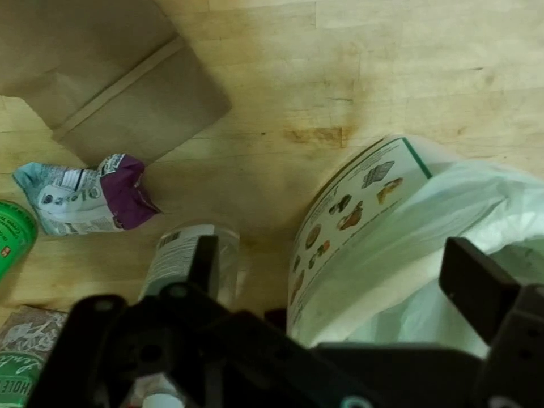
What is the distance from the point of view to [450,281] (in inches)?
6.15

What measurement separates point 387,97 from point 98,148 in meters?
0.292

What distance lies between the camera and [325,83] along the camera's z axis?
393 millimetres

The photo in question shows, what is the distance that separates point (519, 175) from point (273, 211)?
0.805 ft

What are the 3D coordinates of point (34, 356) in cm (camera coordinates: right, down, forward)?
(-27.6, 17.8, 46.9)

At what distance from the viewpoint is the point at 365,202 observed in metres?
0.352

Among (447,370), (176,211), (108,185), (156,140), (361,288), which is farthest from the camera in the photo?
(176,211)

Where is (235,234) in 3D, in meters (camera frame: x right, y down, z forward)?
(-0.043, 0.035, 0.479)

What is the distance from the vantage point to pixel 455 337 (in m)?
0.401

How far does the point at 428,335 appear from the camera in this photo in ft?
1.350

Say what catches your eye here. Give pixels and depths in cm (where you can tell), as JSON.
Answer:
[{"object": "clear pump bottle", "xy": [170, 258]}, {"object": "lined bin", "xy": [338, 238], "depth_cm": 35.3}]

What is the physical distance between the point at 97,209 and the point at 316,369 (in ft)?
1.174

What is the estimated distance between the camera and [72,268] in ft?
1.675

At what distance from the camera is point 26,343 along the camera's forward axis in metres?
0.481

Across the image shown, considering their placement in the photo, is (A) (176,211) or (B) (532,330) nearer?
(B) (532,330)

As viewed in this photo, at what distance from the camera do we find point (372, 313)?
26.0cm

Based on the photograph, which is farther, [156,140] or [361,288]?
[156,140]

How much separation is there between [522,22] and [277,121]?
0.226 metres
